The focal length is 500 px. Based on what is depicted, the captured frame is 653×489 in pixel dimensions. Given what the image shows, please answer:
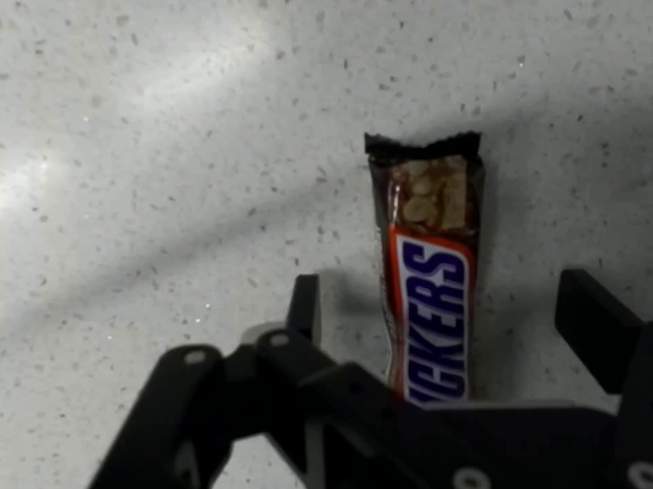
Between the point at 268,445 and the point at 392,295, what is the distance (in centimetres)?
8.5

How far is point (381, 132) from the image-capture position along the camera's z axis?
163mm

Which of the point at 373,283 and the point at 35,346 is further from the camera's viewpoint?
the point at 35,346

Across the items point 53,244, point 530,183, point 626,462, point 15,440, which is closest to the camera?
point 626,462

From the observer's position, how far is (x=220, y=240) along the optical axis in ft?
0.584

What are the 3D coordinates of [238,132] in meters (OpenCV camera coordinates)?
(-0.029, -0.038, 0.169)

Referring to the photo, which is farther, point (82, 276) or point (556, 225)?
point (82, 276)

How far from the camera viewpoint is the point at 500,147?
160 millimetres

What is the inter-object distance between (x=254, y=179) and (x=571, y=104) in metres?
0.106

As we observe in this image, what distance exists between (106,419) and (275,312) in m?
0.084

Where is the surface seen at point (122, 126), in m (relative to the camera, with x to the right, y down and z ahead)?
(-0.069, -0.040, 0.173)

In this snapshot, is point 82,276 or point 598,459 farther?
point 82,276

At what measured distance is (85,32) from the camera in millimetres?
168

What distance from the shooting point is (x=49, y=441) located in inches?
8.16

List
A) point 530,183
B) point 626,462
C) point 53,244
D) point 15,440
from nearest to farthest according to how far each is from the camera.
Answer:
point 626,462, point 530,183, point 53,244, point 15,440

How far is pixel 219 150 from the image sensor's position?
17.1 cm

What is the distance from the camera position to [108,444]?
204mm

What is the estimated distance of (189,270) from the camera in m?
0.182

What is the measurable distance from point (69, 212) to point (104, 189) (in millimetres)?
16

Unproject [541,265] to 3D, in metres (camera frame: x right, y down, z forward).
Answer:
(0.073, 0.007, 0.167)

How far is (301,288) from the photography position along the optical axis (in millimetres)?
147

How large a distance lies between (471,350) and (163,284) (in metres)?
0.114

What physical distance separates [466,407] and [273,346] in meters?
0.045
